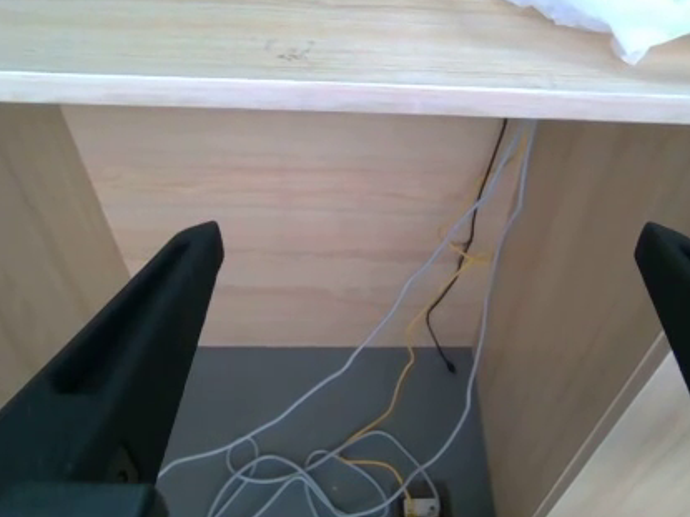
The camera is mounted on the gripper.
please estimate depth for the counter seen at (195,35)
36 cm
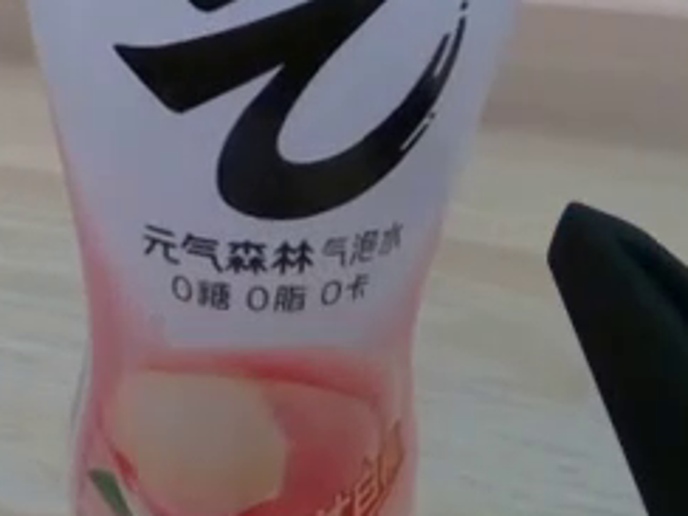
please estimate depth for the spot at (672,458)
11 cm
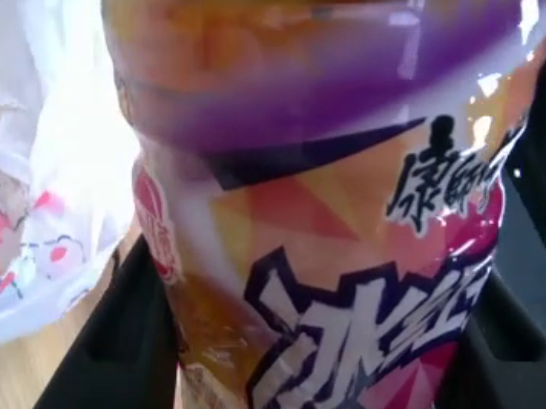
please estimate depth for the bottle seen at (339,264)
7 cm
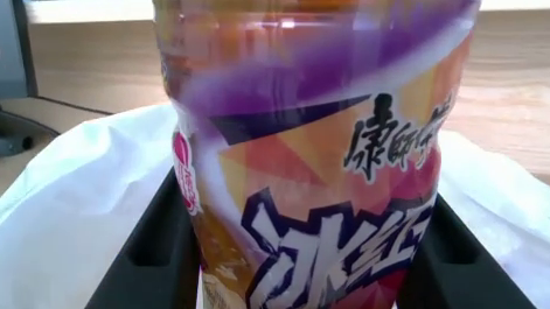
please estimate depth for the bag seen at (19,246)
10 cm
